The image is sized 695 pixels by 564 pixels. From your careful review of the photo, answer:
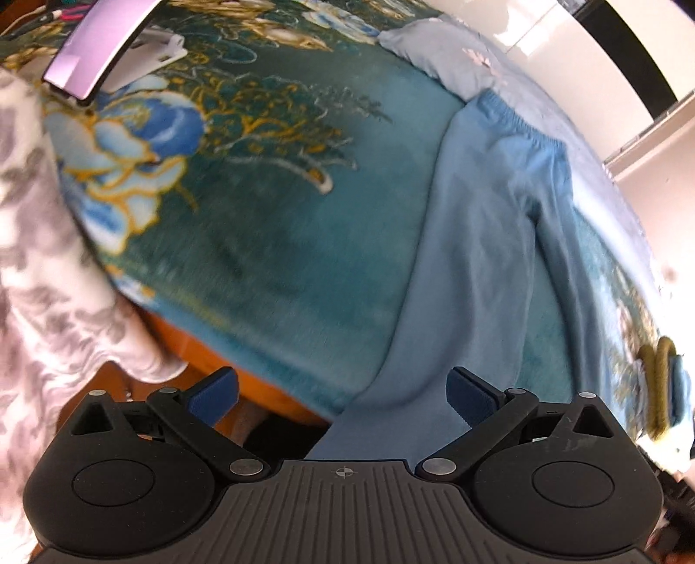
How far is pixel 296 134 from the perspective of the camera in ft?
0.828

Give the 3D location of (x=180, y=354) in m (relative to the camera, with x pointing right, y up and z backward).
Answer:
(-0.200, -0.068, -0.355)

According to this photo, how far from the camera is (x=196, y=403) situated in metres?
0.098

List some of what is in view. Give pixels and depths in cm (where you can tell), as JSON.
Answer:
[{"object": "stand", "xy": [100, 48]}, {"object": "pale floral quilt", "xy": [452, 65], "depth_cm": 46.1}, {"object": "teal floral bedspread", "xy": [243, 226], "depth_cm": 19.8}, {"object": "blue trousers", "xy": [478, 243], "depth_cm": 30.5}]

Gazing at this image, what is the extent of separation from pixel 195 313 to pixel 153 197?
8.0 centimetres

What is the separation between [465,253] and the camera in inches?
11.37

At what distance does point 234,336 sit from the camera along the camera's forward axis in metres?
0.197

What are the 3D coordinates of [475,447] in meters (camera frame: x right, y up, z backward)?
(0.031, -0.036, -0.067)

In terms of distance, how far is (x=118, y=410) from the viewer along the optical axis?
2.82 inches

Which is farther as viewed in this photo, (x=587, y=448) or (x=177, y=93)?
(x=177, y=93)

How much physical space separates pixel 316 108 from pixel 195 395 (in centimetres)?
28.9

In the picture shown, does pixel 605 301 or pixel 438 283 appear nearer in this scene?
pixel 438 283

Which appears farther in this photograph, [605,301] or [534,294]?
[605,301]

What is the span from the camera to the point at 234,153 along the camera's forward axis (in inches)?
8.45

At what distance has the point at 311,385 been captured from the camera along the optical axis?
0.711 feet

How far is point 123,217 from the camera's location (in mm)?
164

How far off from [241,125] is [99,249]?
147 millimetres

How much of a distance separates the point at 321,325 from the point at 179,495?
0.157 meters
